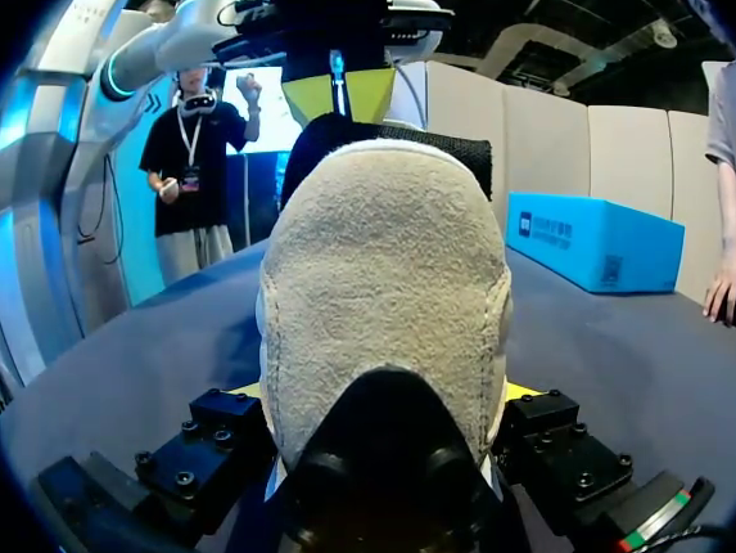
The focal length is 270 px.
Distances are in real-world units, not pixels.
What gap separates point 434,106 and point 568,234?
1569mm

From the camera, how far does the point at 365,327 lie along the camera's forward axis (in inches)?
2.43

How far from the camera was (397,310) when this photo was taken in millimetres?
62

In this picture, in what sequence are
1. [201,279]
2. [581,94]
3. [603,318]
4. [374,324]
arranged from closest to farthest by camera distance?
1. [374,324]
2. [603,318]
3. [201,279]
4. [581,94]

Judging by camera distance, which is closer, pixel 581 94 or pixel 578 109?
pixel 578 109

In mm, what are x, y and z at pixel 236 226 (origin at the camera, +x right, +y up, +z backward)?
(-885, 331, -1650)

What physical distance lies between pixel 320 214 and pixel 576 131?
2.509 m

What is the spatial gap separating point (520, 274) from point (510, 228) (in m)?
0.257

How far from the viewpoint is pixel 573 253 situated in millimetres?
348

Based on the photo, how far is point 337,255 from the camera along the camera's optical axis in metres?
0.065

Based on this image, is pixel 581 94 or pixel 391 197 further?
pixel 581 94

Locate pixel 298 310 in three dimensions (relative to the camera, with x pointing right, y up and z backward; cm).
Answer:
(-1.7, -0.8, -6.6)

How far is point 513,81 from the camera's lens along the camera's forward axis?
3603 mm

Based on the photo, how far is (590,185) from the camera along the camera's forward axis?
62.66 inches

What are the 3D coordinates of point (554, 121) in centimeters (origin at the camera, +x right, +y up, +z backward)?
(145.6, 125.0, -150.8)

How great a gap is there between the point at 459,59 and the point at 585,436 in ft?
18.244

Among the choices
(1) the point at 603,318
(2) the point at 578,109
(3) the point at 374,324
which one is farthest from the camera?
(2) the point at 578,109

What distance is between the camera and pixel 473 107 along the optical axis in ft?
5.074

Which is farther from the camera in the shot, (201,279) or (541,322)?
(201,279)

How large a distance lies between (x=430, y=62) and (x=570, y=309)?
1912 millimetres

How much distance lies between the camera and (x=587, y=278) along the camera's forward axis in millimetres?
310

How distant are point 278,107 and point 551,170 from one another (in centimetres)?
205.7

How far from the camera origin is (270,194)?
1.948 m
